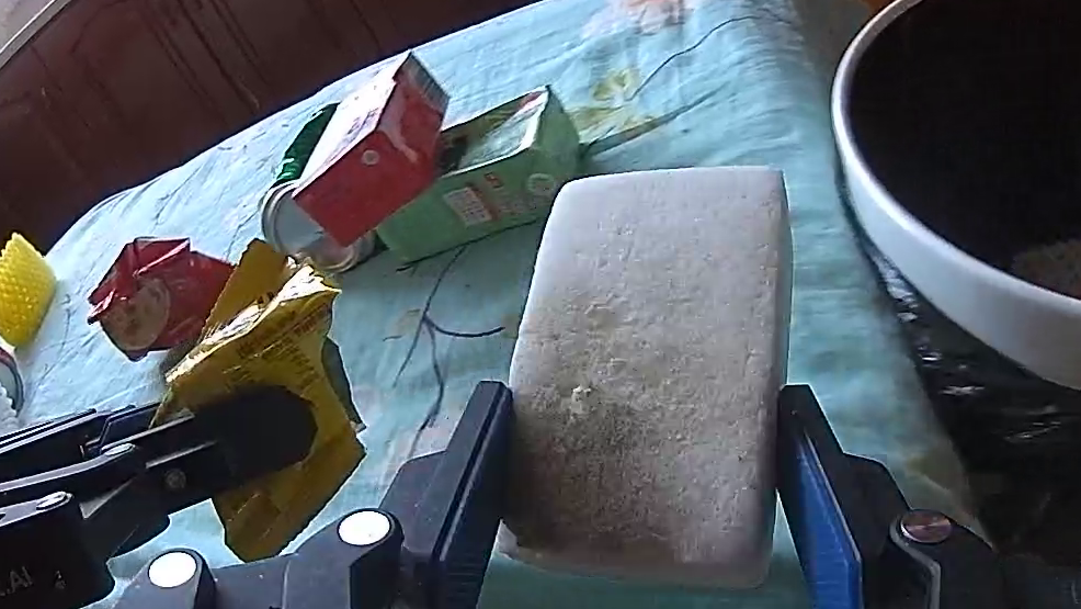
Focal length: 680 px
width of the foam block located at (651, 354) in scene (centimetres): 4
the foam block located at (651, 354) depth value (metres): 0.11
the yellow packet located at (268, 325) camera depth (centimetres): 12
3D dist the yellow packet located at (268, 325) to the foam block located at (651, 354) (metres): 0.08
